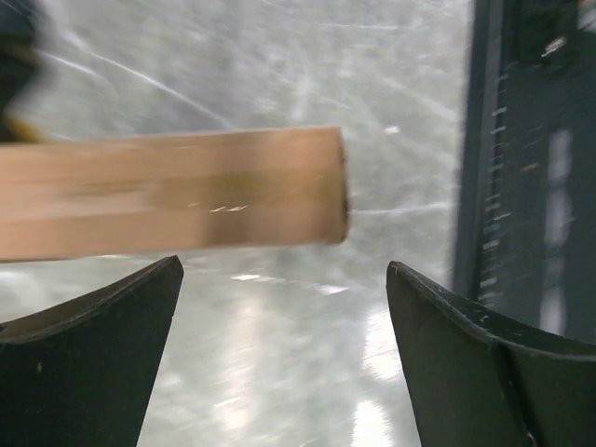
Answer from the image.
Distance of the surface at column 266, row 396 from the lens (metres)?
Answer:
0.357 m
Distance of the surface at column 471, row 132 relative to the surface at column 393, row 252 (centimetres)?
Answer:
15.4 cm
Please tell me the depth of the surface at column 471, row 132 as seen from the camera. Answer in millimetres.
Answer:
384 mm
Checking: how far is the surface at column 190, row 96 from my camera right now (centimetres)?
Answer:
39.4 cm
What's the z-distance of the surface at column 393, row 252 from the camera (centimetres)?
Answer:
37.1 cm
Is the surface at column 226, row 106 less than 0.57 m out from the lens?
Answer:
yes
